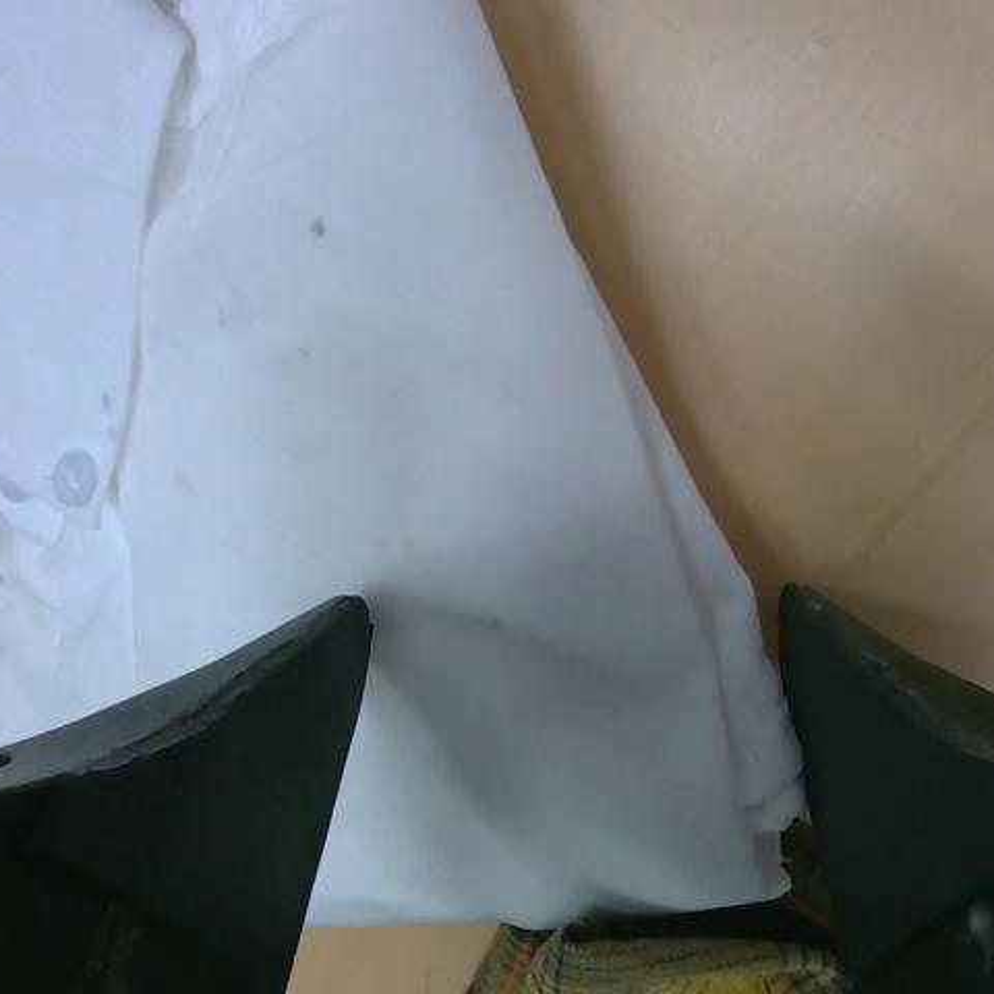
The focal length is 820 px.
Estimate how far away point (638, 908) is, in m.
0.15
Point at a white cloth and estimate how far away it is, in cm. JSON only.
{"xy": [392, 408], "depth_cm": 15.3}
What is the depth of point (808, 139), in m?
0.13
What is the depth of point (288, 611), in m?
0.17
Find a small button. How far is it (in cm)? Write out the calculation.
Location: (73, 471)
Endpoints: (75, 450), (75, 506)
Span in the image = 506 - 450 = 56 px
True span ≈ 1.3 cm
Depth = focal length × true span / span in the image = 820 × 1.3 / 56 = 19.0 cm
